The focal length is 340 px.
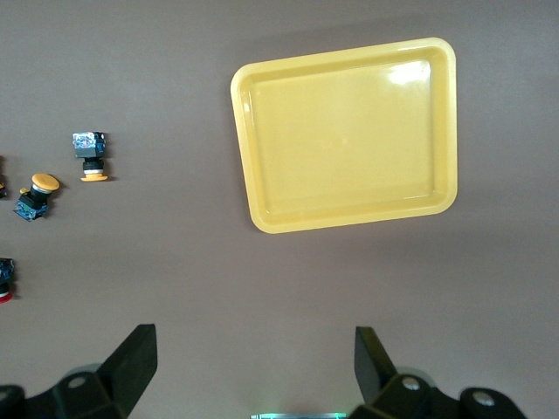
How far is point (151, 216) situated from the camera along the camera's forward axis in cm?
58.4

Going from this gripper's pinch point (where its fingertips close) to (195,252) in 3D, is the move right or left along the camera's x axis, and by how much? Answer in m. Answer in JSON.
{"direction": "left", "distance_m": 0.142}

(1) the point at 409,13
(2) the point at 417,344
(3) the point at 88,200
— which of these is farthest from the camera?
(2) the point at 417,344

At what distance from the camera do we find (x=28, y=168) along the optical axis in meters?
0.57

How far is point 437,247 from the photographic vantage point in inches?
22.90

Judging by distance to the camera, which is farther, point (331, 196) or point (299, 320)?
point (299, 320)

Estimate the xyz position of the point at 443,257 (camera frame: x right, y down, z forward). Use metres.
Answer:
(0.281, 0.080, 0.585)

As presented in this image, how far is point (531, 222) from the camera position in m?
0.57

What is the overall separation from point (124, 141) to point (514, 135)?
632 mm

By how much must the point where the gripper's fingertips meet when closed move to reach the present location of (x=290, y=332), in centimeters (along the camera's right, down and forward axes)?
(2.7, 16.6, 46.5)

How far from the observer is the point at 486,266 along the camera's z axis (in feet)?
1.93

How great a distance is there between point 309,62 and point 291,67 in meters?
0.03

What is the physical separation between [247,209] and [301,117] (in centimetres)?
17.5

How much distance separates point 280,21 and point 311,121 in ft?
0.51

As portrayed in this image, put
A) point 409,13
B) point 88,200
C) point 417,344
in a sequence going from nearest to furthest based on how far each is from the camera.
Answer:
1. point 409,13
2. point 88,200
3. point 417,344

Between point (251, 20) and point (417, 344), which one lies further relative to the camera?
point (417, 344)

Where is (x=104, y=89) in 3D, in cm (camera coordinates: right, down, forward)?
(-28.4, -19.4, 53.6)

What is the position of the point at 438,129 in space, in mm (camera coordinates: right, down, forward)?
(246, -128, 529)

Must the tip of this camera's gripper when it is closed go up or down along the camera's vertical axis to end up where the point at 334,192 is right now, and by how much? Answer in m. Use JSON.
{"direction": "up", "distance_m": 0.091}

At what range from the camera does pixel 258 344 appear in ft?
2.09

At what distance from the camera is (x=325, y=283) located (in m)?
0.60

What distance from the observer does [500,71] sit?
20.18 inches

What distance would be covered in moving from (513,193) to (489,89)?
175 mm

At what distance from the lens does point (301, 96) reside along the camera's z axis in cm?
53.1

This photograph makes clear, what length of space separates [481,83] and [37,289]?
84.5cm

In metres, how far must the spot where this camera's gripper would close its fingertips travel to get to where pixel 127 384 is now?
0.06

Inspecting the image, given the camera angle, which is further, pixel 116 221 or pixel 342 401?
pixel 342 401
